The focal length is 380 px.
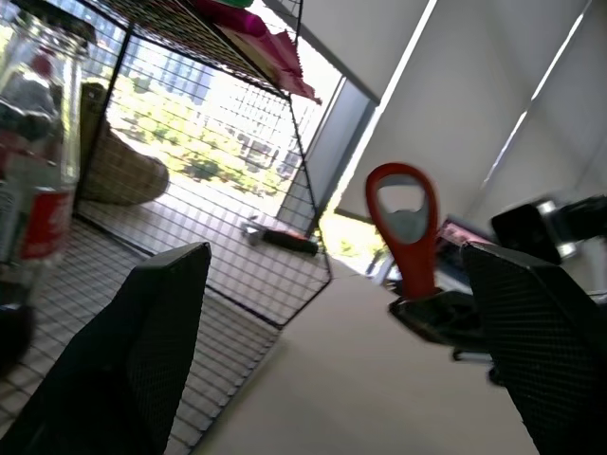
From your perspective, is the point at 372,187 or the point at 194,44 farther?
the point at 194,44

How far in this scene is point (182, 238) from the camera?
47.7cm

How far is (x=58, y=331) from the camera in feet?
0.775

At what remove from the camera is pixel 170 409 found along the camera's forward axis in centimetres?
7.2

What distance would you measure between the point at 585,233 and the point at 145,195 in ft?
1.592

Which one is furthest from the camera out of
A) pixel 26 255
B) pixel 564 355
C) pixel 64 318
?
pixel 64 318

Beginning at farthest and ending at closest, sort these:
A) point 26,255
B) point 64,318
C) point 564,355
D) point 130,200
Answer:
point 130,200
point 64,318
point 26,255
point 564,355

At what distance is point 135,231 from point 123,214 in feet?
0.158

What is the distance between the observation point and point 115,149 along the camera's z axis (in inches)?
17.57

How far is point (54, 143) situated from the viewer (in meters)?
0.161

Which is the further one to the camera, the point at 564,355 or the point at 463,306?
the point at 463,306

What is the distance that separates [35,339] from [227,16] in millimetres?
216

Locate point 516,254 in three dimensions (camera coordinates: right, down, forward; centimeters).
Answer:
(4.8, 0.6, 8.4)

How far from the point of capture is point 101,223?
0.408 meters

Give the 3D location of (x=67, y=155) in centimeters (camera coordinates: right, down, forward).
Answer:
(-10.7, -3.2, 16.8)

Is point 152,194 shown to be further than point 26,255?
Yes

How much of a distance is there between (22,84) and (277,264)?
41.6 centimetres

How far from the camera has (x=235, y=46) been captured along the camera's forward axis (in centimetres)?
22.8

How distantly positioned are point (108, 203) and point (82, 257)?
157 millimetres

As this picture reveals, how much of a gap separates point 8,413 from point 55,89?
0.502 feet

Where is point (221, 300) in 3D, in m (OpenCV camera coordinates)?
(-0.082, 0.073, 0.372)

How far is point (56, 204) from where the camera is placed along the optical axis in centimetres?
16.6

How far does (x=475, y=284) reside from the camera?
9.1cm
